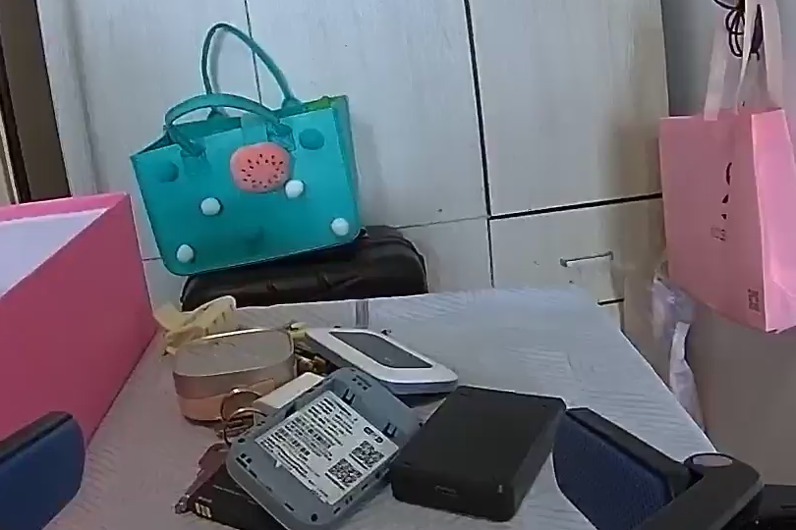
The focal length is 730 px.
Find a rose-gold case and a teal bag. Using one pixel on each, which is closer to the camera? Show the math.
Rose-gold case: at (232, 364), depth ≈ 41.5 cm
Teal bag: at (252, 183), depth ≈ 102.4 cm
Depths: 41.5 < 102.4
Closer to the camera: rose-gold case
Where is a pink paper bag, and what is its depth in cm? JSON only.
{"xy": [738, 222], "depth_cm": 81.9}
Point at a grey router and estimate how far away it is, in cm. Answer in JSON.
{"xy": [320, 452], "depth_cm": 33.7}
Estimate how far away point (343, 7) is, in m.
1.147
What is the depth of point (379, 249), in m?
1.093
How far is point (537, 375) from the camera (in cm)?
41.6
